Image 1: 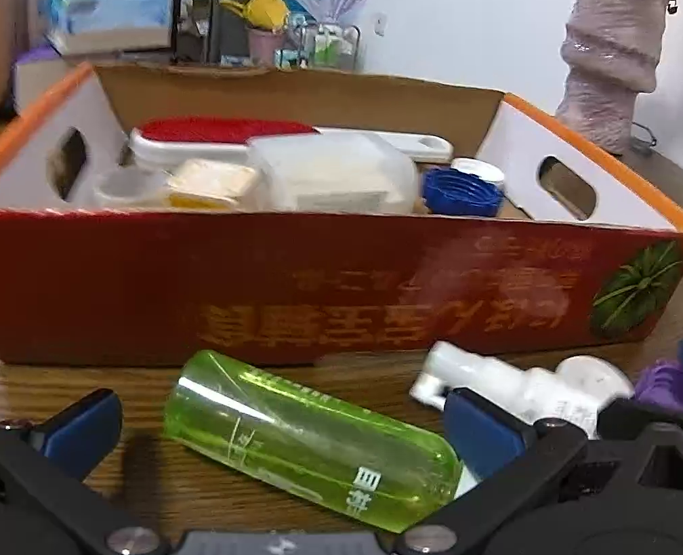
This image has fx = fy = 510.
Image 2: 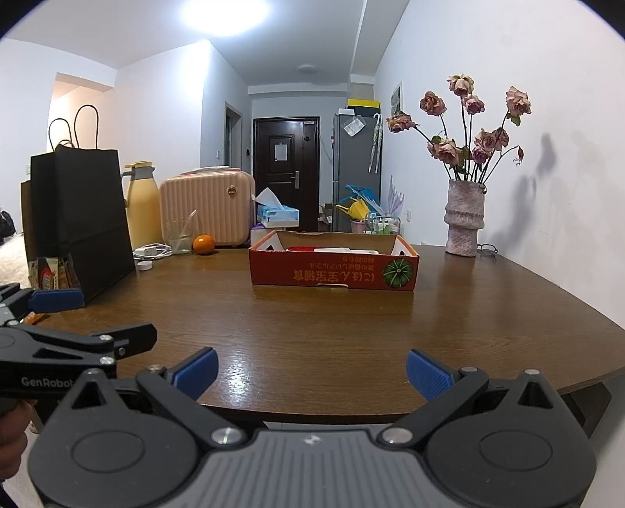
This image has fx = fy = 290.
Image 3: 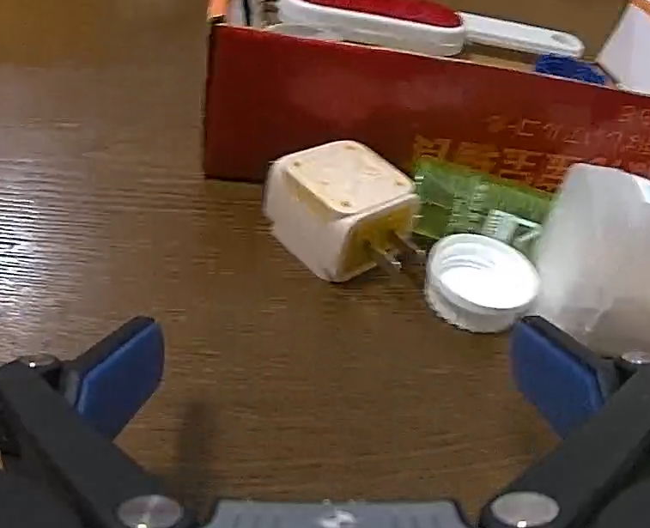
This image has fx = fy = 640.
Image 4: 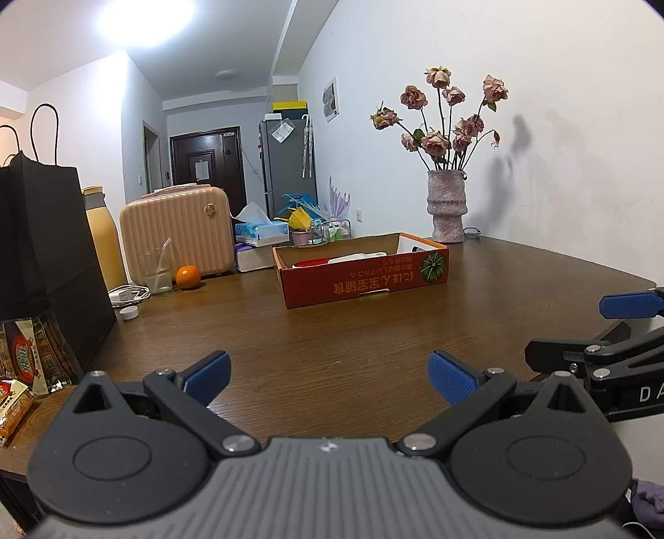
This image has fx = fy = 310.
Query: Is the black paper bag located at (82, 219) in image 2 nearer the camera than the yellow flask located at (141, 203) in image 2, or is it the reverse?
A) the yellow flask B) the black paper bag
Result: B)
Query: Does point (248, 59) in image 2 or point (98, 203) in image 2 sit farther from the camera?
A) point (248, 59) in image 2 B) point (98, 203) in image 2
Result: A)
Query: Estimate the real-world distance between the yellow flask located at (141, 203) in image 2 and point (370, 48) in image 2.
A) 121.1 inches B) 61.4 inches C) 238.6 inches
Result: A)
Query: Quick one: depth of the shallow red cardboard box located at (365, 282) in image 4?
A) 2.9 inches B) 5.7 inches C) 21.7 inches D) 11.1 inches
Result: C)
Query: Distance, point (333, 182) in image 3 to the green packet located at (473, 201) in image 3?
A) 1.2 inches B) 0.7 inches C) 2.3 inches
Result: C)
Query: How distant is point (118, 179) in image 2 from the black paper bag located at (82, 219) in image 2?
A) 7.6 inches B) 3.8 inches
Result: A)
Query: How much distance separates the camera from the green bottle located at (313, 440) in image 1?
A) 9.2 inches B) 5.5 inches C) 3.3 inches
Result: B)
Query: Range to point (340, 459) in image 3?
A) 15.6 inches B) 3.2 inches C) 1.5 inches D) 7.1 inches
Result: D)
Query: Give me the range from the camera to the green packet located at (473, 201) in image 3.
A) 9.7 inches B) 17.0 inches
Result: A)
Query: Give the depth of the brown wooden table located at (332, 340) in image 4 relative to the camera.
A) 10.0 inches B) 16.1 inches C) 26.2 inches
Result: B)
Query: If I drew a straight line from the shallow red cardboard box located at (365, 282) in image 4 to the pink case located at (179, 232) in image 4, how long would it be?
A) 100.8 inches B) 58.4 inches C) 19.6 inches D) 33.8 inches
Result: C)
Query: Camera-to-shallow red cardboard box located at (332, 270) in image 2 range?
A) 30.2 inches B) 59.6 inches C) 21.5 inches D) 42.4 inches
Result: C)
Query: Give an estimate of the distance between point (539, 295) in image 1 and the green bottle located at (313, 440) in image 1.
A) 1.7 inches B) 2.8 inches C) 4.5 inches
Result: C)
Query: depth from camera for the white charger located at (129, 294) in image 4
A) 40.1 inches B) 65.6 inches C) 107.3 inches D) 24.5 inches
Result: D)
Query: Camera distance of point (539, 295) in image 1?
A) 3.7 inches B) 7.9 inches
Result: B)
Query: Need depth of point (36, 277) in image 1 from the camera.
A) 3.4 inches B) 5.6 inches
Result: B)
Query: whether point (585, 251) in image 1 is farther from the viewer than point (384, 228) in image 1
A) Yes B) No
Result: A)
